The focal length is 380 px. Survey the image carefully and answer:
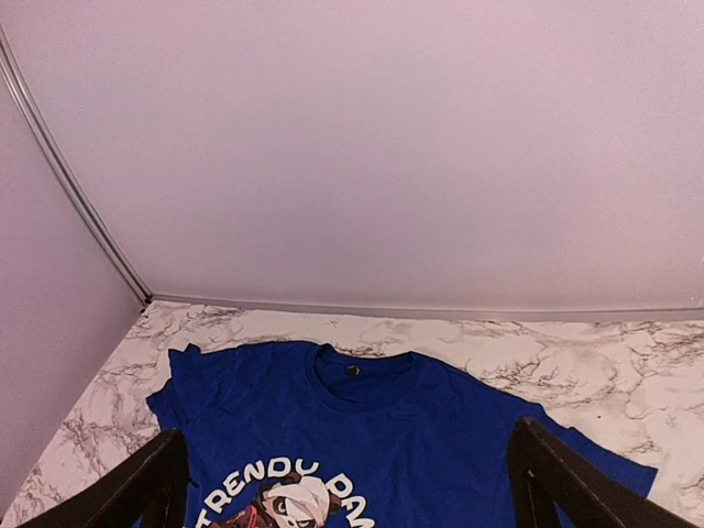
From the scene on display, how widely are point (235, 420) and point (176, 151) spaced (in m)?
0.41

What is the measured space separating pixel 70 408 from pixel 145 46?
2.298 ft

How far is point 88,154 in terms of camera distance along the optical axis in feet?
2.00

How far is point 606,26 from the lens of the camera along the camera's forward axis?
24.5 centimetres

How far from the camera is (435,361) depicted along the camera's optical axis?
0.46 metres

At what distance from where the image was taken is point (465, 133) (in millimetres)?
374

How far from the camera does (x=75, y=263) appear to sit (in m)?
0.70

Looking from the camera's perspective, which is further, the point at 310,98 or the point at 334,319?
the point at 334,319

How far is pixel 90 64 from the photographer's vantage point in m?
0.47

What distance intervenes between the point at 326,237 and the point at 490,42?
33.8 cm

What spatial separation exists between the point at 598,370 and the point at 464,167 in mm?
295

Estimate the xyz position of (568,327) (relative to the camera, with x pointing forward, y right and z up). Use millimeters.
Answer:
(439, 300, -88)

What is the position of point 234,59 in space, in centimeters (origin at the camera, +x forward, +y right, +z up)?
(40.3, -13.1, 24.4)

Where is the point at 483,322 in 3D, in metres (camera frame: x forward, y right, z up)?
(0.495, 0.194, -0.085)

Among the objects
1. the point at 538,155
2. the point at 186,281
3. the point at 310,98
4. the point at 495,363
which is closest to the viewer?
the point at 538,155

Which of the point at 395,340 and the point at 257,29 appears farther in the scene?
the point at 395,340

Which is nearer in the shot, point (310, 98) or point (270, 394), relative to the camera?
point (310, 98)

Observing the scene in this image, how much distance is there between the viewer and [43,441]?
55.1 centimetres

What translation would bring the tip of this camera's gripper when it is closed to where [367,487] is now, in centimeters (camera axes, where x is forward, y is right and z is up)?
(26.7, 2.6, -19.3)

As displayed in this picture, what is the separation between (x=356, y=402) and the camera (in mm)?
450

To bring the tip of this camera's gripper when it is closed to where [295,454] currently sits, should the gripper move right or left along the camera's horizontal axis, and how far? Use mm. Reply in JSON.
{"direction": "left", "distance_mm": 59}

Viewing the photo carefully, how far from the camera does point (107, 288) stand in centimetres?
77.8

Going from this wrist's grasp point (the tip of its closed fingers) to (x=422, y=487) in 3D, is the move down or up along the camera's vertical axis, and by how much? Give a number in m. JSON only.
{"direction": "down", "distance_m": 0.185}

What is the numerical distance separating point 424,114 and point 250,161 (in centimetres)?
24.5

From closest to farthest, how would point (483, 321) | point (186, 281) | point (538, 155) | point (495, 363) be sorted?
point (538, 155)
point (495, 363)
point (483, 321)
point (186, 281)

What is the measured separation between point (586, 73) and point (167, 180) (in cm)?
60.7

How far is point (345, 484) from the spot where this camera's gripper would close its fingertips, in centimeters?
33.7
